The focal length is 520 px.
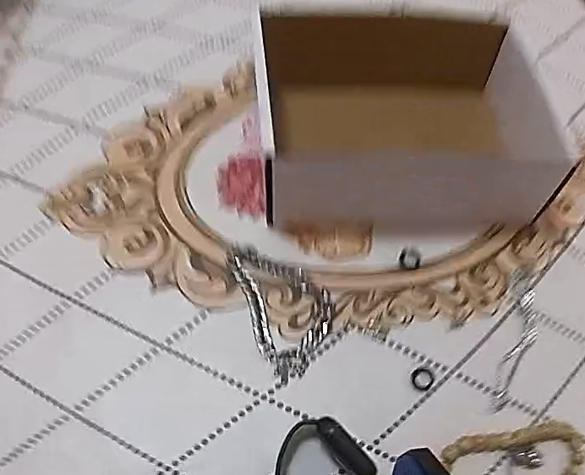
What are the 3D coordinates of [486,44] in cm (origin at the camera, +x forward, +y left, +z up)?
(32.6, -13.9, 13.4)

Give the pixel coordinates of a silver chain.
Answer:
(281, 319)

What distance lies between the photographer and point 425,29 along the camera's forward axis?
317 mm

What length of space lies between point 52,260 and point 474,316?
0.253 m

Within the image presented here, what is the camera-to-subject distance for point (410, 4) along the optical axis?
416mm

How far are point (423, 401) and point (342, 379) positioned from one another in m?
0.046

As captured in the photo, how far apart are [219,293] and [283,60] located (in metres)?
0.163

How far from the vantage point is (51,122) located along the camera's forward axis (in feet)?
1.122

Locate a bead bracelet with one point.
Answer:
(514, 471)

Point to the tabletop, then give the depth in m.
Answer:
[104,471], 0.235 m

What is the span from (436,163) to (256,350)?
13.6 centimetres

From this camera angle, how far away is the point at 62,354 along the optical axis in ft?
0.864

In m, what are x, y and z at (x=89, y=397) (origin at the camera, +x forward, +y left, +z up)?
(0.253, 0.107, -0.086)

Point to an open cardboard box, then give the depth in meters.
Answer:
[408,175], 0.266 meters

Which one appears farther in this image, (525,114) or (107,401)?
(525,114)

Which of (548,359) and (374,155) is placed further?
(548,359)

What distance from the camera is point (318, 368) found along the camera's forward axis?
0.268 meters

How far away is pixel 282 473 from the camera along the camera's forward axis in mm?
241

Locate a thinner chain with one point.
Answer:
(514, 352)

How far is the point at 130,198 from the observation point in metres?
0.312

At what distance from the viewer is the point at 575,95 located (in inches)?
14.95

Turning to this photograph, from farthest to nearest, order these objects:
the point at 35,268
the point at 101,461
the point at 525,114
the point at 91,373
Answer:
the point at 525,114
the point at 35,268
the point at 91,373
the point at 101,461
